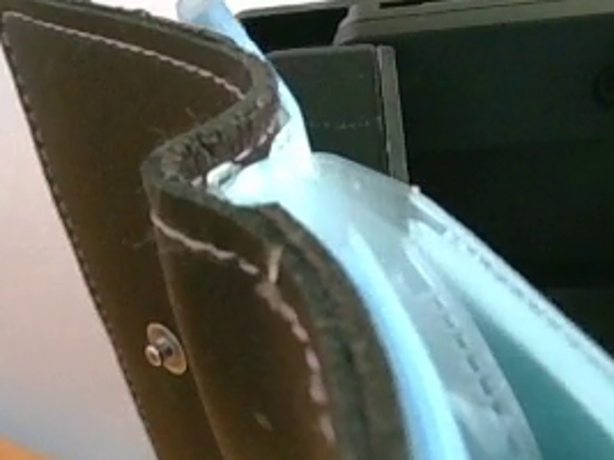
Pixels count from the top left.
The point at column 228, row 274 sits 0.083 m from the camera.
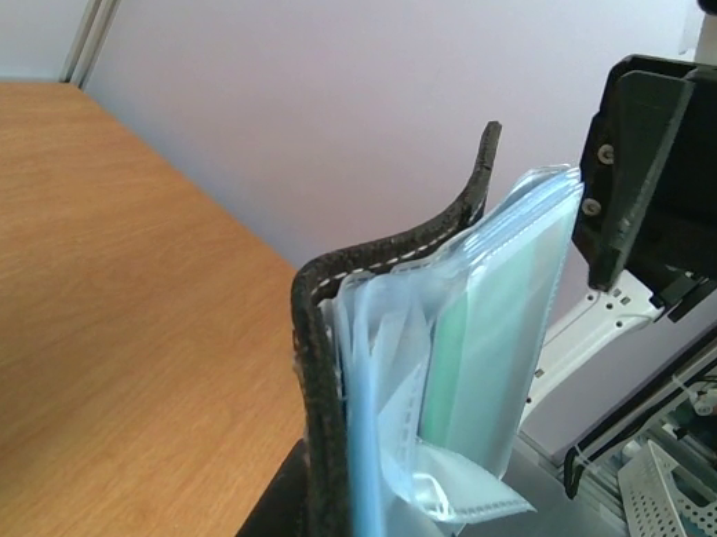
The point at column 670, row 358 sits 0.753 m from the camera.
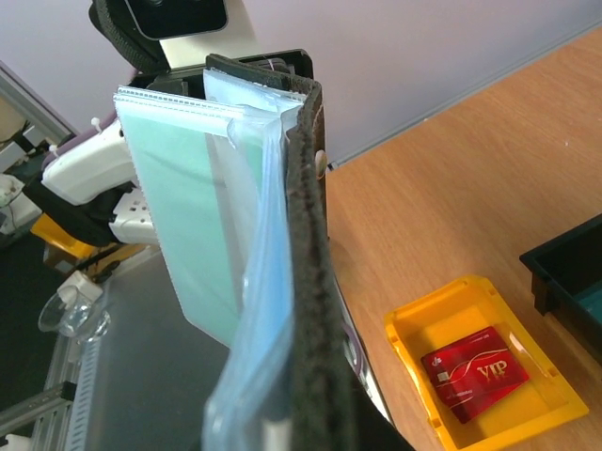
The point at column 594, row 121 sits 0.540 m from the camera.
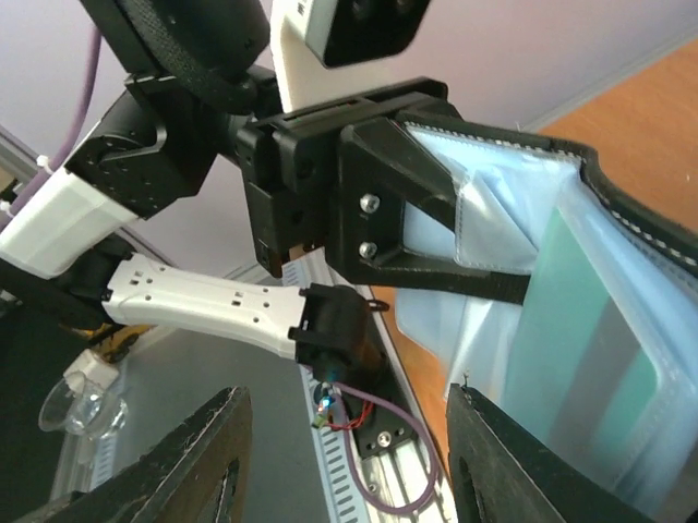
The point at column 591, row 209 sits 0.096 m from the camera.
